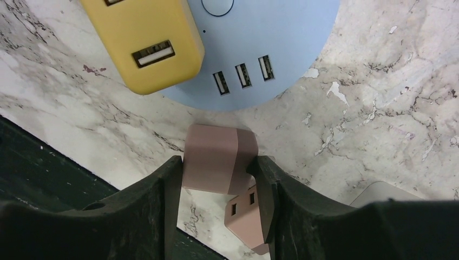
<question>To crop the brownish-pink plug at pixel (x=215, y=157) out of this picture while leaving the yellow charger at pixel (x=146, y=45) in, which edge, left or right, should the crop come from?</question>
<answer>right</answer>
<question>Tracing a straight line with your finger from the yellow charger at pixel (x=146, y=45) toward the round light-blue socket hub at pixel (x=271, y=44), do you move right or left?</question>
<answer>right</answer>
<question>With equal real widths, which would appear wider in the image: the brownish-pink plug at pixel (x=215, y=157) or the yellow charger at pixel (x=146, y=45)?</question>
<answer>the yellow charger</answer>
